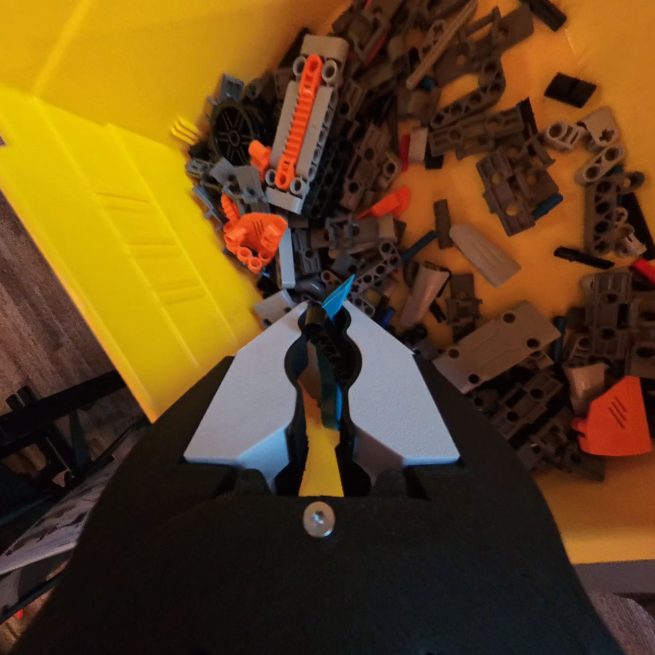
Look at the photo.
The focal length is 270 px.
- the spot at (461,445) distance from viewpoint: 6.6 cm
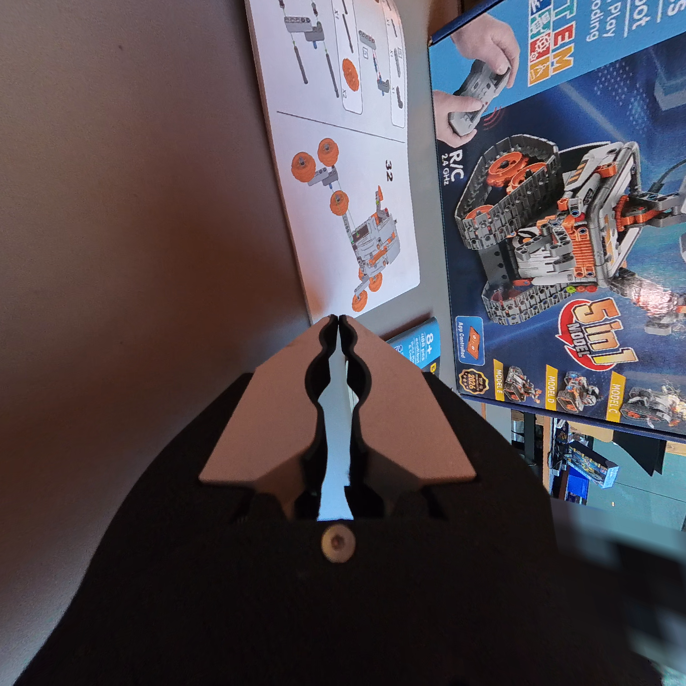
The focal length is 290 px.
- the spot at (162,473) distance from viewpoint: 6.6 cm
